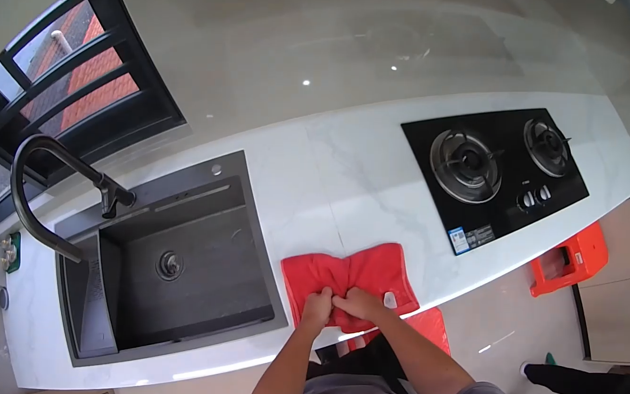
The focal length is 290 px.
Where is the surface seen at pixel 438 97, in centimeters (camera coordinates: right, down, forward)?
(41.8, -35.8, 90.4)

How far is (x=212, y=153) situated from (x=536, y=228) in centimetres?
98.8

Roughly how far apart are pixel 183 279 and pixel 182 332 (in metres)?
0.184

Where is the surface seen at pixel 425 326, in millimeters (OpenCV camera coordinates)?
(393, 466, 919)

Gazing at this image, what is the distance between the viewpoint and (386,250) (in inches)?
27.11

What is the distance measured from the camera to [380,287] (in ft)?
2.111

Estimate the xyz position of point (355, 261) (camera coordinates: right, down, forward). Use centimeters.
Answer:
(9.4, 15.0, 66.1)

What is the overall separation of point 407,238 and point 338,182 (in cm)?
22.7

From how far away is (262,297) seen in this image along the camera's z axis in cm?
84.5

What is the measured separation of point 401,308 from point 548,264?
1.541m

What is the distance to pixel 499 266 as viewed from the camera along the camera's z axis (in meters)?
0.669

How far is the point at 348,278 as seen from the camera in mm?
635

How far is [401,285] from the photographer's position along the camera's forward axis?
2.091 feet

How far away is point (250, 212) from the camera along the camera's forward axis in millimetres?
731

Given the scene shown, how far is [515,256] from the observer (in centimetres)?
67.9

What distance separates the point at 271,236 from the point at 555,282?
1792mm

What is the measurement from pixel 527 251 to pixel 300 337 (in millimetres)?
696

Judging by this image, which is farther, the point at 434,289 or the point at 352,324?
the point at 434,289

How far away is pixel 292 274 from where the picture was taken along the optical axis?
0.640 meters
